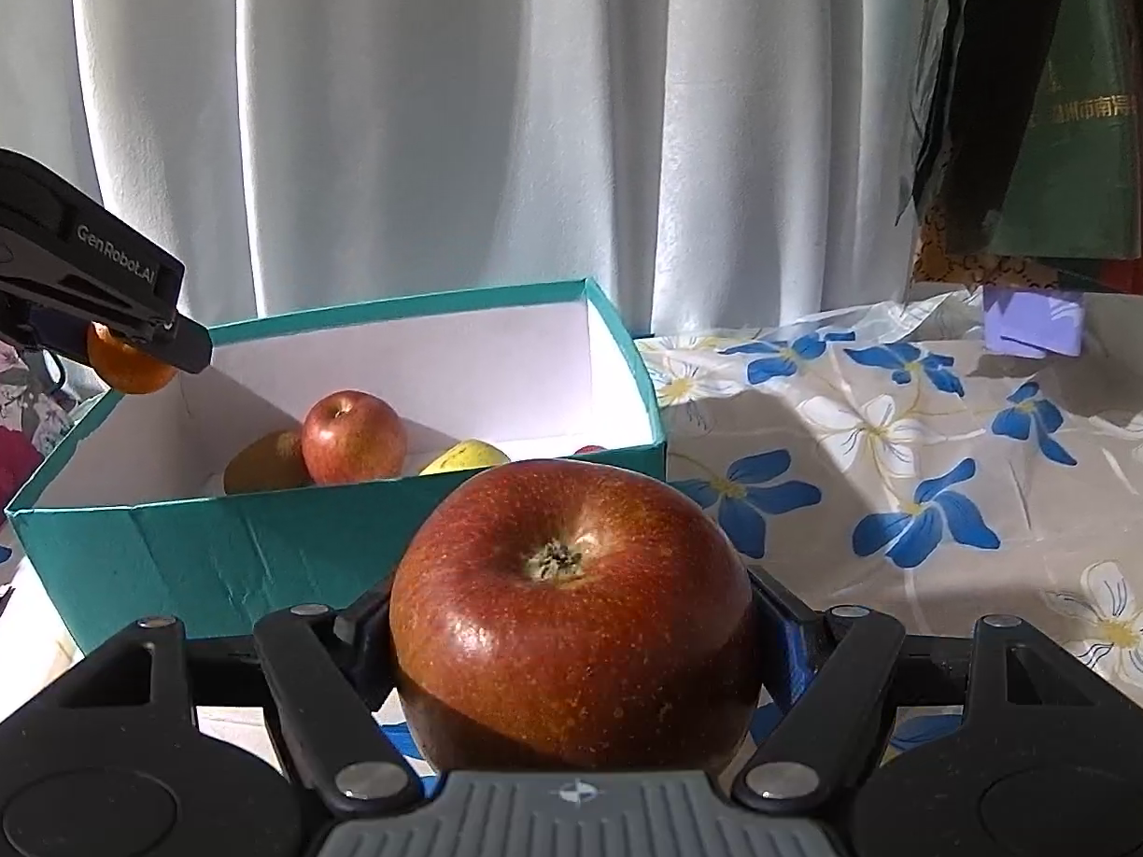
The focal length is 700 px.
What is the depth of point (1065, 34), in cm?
26.0
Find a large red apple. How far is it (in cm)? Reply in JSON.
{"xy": [575, 614], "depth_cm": 9.0}
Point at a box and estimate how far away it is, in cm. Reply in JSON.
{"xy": [124, 530], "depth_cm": 22.9}
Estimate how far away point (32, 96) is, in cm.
43.2
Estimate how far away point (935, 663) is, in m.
0.082
